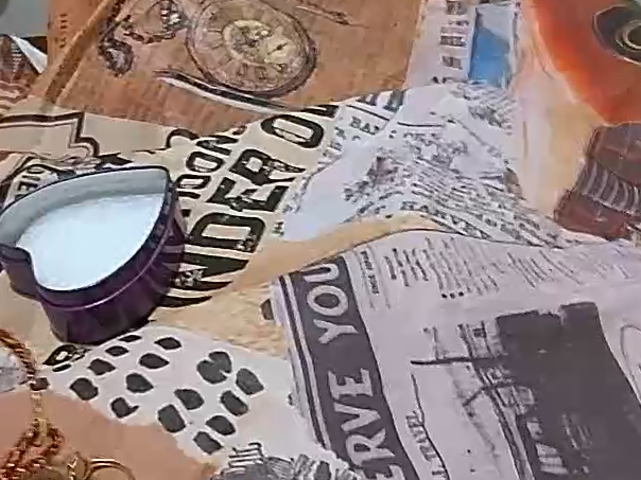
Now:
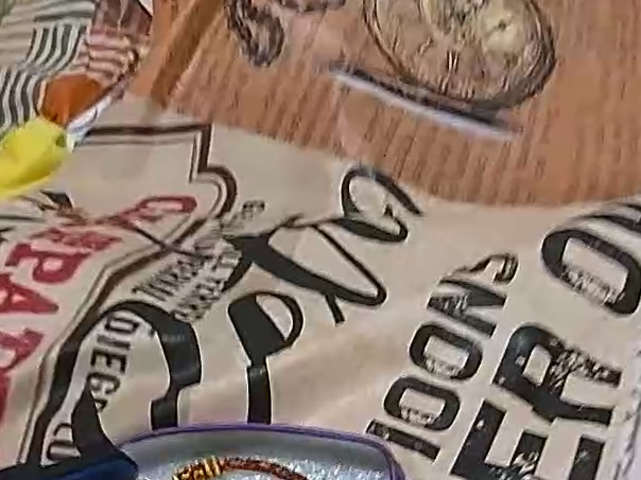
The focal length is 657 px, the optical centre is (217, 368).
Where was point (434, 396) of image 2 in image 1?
[197, 177]
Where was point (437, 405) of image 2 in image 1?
[199, 180]
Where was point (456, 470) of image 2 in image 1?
[208, 201]
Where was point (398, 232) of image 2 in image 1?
hidden
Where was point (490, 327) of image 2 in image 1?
[228, 151]
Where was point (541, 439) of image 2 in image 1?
[254, 190]
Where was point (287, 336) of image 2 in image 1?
hidden
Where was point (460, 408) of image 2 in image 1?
[211, 179]
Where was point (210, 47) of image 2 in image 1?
[86, 66]
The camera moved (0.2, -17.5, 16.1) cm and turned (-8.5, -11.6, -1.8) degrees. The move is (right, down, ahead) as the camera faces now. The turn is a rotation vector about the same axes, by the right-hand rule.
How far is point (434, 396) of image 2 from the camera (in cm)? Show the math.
In image 1: (197, 177)
Lens distortion: too large to triangulate
Estimated depth ≈ 19.1 cm
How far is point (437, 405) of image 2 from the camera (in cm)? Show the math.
In image 1: (199, 180)
Lens distortion: too large to triangulate
Estimated depth ≈ 18.9 cm
